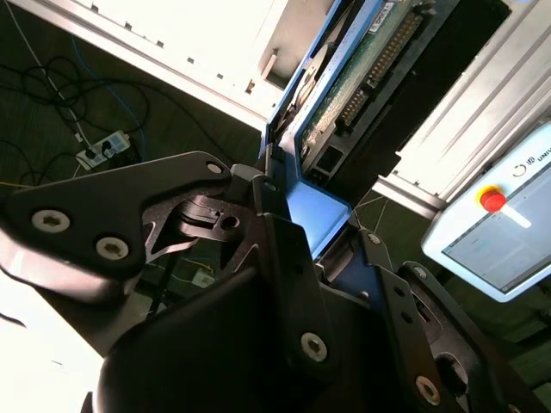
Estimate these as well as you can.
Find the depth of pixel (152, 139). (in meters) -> around 1.342 m
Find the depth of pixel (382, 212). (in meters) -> around 1.517 m
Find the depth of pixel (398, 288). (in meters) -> around 0.099 m
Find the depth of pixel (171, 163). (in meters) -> around 0.100 m
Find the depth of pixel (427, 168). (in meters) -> around 0.488 m
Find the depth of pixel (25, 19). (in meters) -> around 1.132 m
